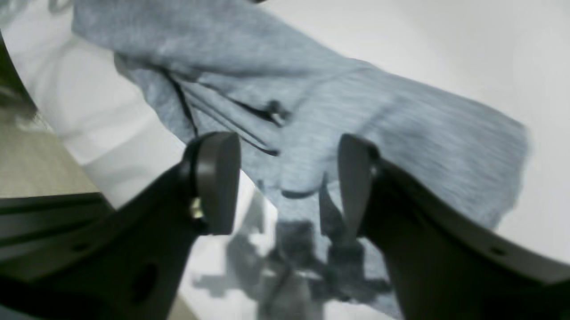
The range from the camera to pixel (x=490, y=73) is 22 cm.
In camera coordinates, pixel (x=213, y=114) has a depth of 23 cm.
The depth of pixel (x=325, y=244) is 21 cm.
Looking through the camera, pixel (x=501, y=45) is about 22 cm away.
